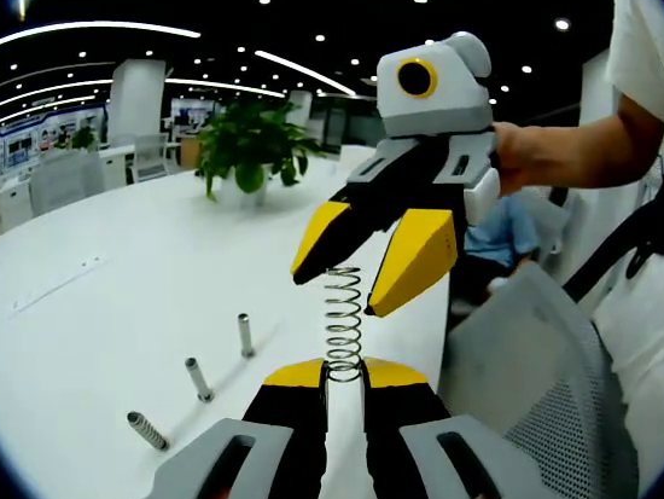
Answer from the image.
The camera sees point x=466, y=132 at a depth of 13.8cm.
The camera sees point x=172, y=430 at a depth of 15.9cm.
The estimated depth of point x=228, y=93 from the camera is 507.1cm.
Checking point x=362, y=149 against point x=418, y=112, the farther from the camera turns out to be point x=362, y=149.
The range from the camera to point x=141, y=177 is 217.0cm.
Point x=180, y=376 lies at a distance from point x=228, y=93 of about 668.6cm.
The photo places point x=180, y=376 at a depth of 21.8cm.
